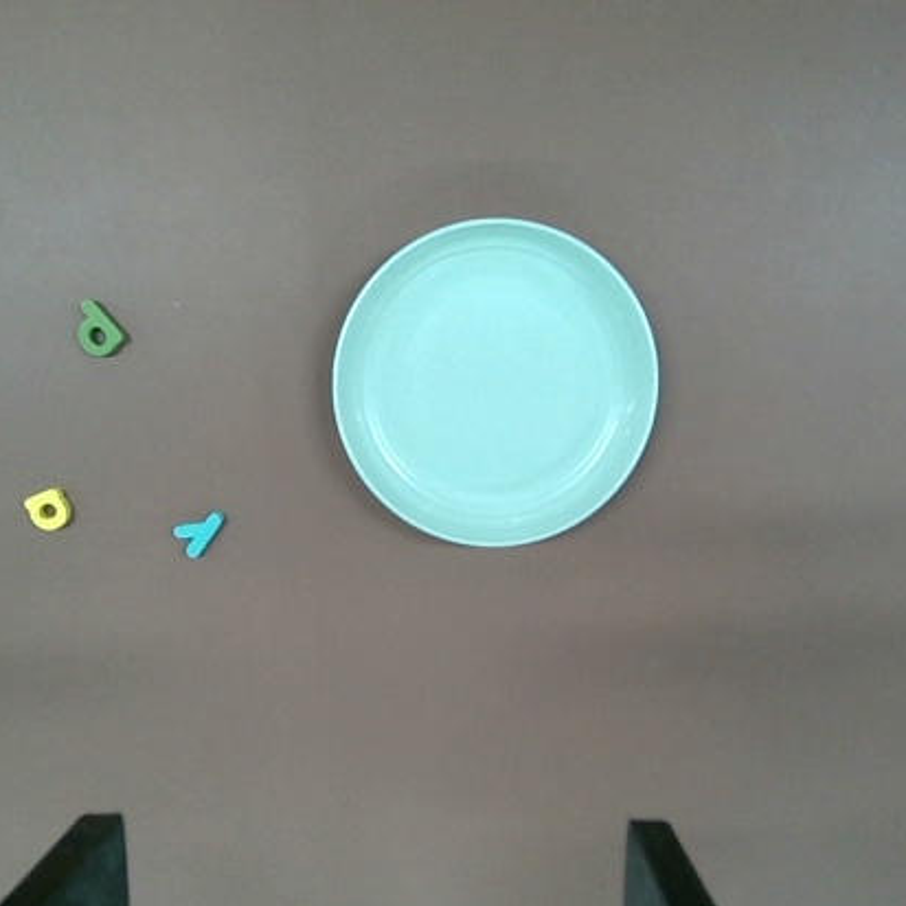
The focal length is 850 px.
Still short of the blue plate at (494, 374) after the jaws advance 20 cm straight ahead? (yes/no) yes
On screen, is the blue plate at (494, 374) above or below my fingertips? above
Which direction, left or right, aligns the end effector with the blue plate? right
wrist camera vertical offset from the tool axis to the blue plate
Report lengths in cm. up 11.4 cm
